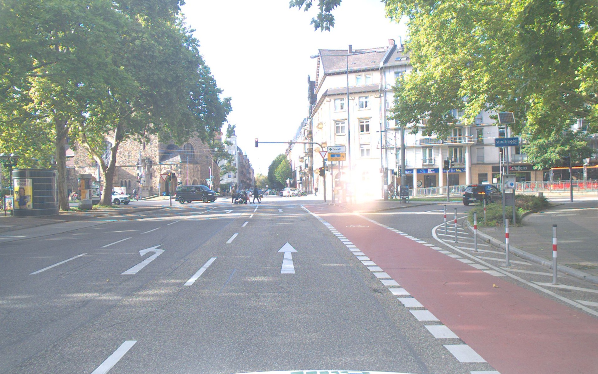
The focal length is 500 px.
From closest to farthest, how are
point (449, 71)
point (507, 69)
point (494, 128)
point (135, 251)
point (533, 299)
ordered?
point (533, 299)
point (507, 69)
point (135, 251)
point (449, 71)
point (494, 128)

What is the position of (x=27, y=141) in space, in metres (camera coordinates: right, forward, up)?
(-22.81, 41.44, 3.34)

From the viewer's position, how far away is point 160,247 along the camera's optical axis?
13057mm

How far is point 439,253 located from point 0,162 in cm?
3666

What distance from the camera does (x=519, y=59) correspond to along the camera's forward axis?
11152 mm

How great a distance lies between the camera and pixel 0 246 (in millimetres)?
15319

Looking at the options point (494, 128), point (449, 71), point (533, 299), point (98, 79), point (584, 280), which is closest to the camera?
point (533, 299)

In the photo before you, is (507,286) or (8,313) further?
(507,286)

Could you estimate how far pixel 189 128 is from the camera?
51.9m

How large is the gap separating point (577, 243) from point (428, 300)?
7458 mm

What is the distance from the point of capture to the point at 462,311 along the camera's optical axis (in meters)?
6.33

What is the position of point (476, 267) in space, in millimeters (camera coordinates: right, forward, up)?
(3352, 9761, -1545)

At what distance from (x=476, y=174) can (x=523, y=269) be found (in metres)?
69.8

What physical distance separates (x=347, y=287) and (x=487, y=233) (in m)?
8.95

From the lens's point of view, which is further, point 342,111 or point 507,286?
point 342,111

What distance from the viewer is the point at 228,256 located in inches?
440

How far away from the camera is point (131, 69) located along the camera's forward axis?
103ft

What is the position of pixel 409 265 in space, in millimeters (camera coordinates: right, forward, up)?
(2110, 10063, -1555)

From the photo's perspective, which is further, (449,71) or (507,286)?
(449,71)

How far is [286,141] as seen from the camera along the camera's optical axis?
48838 mm

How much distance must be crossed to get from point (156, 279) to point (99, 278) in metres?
1.03

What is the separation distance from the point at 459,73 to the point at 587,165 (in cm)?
3763

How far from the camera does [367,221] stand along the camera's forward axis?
2163 centimetres
